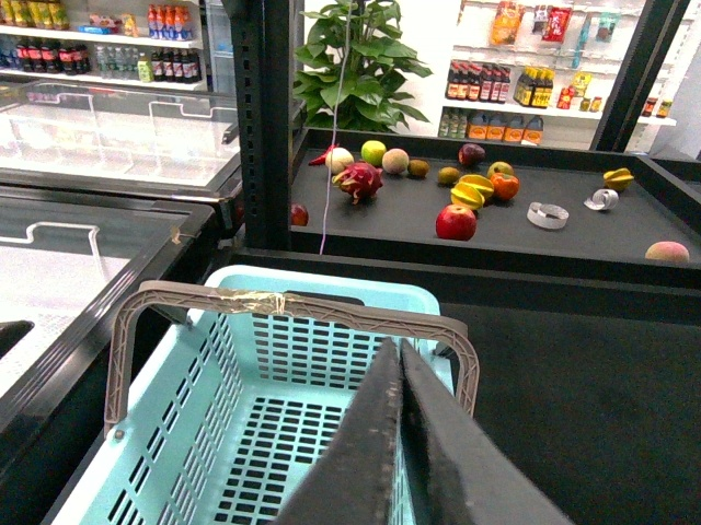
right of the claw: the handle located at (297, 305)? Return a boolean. False
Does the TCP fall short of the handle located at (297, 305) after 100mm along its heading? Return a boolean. True
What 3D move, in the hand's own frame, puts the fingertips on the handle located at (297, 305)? 51mm left; 127mm down; 200mm forward
